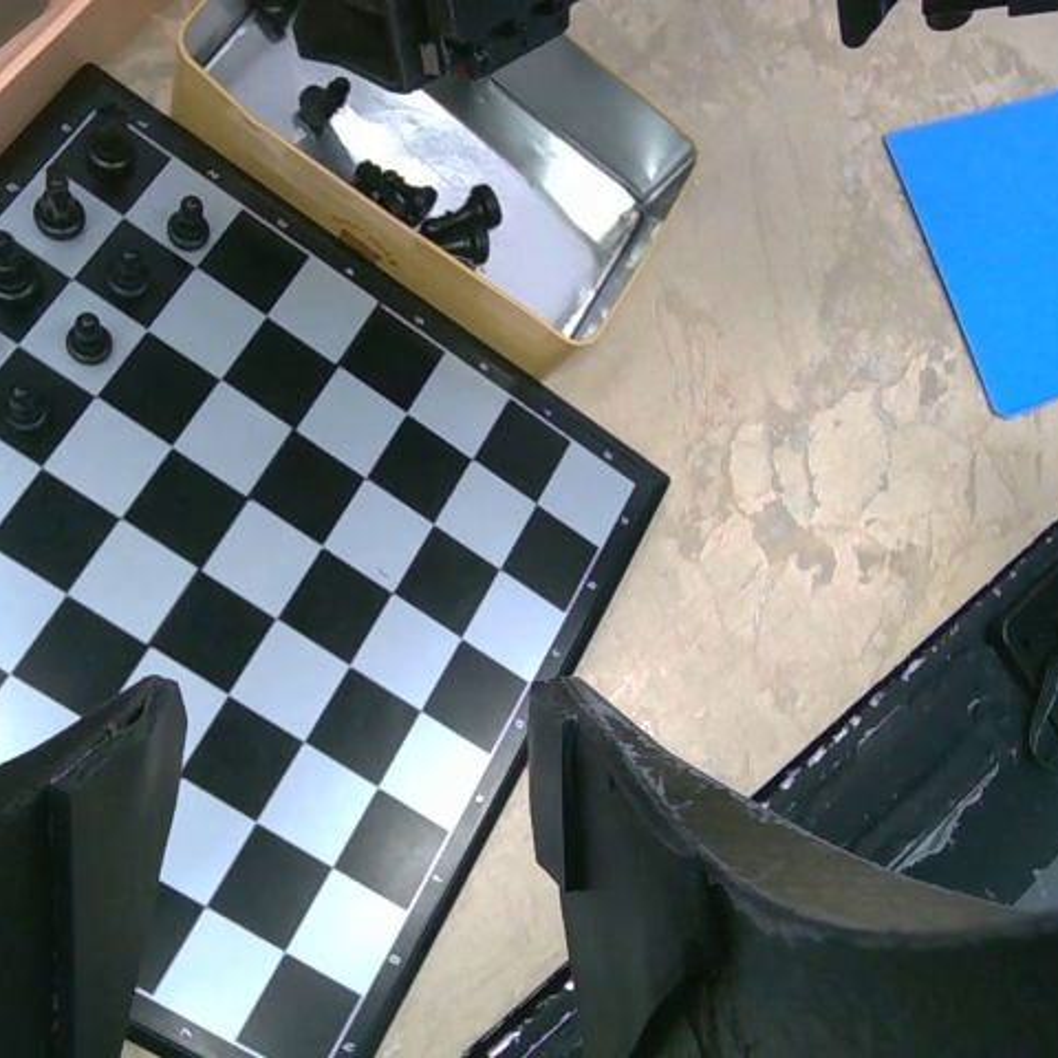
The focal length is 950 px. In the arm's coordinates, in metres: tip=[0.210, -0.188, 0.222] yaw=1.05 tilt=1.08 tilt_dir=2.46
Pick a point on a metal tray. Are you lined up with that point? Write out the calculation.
Metal tray: at (549, 133)
Where the gripper would land if lowered vertically: (233, 731)
Offset right in the image ~ 0.128 m
Offset up in the image ~ 0.265 m
Image right, in the arm's axes = (cos(yaw), sin(yaw)) = (cos(1.05), sin(1.05)) = (0.498, 0.867)
Image up, in the arm's axes = (-sin(yaw), cos(yaw)) = (-0.867, 0.498)
Move = offset right * image right + offset up * image up = 0.128 * (0.498, 0.867) + 0.265 * (-0.867, 0.498) = (-0.166, 0.243) m
Target = tip + move = (0.210, -0.188) + (-0.166, 0.243) = (0.044, 0.055) m
Length of the move = sqrt((-0.166)**2 + 0.243**2) = 0.294 m
Lined up (within 0.02 m)? 0.294 >= 0.02, so no
